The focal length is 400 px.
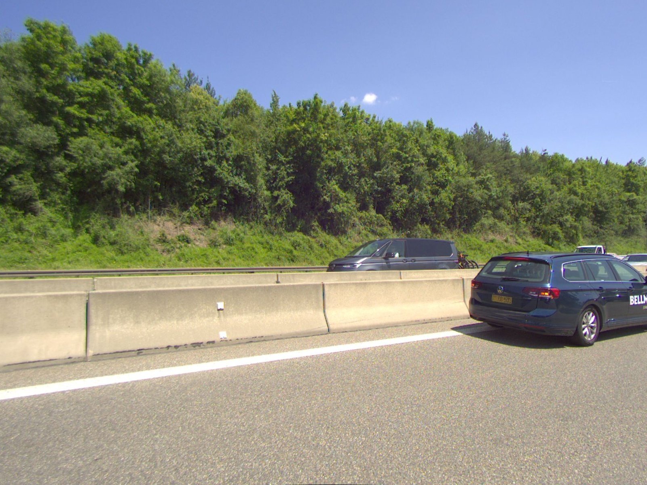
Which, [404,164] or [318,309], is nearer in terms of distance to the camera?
[318,309]

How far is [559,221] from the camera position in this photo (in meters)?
59.3

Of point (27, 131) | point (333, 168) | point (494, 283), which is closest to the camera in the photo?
point (494, 283)

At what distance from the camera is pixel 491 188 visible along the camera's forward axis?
52594 millimetres

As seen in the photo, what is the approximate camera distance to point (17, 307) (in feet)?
16.0

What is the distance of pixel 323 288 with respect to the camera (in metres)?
6.88

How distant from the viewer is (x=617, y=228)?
238ft

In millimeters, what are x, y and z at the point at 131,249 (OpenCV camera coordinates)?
(-13336, 454, 28043)

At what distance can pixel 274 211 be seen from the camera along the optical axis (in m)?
39.4

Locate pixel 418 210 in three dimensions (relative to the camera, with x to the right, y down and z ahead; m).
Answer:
(11.95, -3.85, 49.80)

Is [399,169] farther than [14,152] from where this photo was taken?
Yes

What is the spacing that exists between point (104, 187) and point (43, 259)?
27.4ft

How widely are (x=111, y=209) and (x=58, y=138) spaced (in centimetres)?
608

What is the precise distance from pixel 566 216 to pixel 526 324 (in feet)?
206

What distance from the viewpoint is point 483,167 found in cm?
5375

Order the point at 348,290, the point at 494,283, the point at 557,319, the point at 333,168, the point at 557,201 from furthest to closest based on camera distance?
the point at 557,201 > the point at 333,168 > the point at 348,290 > the point at 494,283 > the point at 557,319

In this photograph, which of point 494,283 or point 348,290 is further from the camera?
point 348,290

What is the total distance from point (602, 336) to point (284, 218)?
111ft

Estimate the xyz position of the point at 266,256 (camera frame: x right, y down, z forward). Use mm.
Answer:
(-4551, 1097, 31858)

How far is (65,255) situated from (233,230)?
12581 mm

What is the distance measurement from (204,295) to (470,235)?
158 feet

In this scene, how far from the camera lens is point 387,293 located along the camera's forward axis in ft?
25.0

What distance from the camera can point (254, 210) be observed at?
38069 mm
